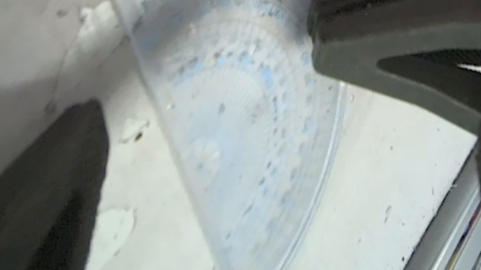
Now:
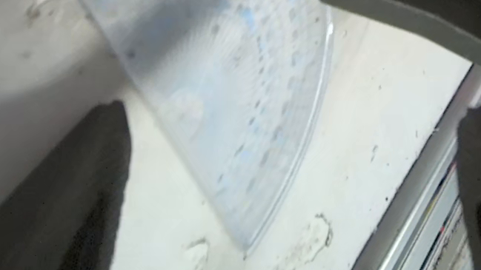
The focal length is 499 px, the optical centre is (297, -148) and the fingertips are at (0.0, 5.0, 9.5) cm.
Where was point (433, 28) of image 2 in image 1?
[432, 100]
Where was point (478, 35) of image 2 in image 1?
[477, 108]
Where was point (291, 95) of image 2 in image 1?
[301, 162]
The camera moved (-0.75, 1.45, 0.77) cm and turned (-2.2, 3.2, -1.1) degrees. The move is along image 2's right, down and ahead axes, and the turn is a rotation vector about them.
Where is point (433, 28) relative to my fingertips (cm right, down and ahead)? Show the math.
Match in image 1: (432, 100)
Lens distortion: small, but non-square pixels can throw off triangulation
Depth by eye: about 13.6 cm
Right of the camera: about 3.7 cm
Down from the camera: about 4.5 cm
From the fingertips = (right, down, depth) - fingertips = (3.7, 4.5, 13.6) - (0.0, 5.0, 9.5) = (3.7, -0.5, 4.1) cm
Would the fingertips close on that exact spot? no
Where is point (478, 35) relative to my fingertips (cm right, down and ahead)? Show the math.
Match in image 1: (477, 108)
Lens distortion: small, but non-square pixels can throw off triangulation
Depth by eye: about 13.6 cm
Right of the camera: about 4.9 cm
Down from the camera: about 4.7 cm
From the fingertips = (right, down, depth) - fingertips = (4.9, 4.7, 13.6) - (0.0, 5.0, 9.5) = (4.9, -0.3, 4.1) cm
Would the fingertips close on that exact spot? no
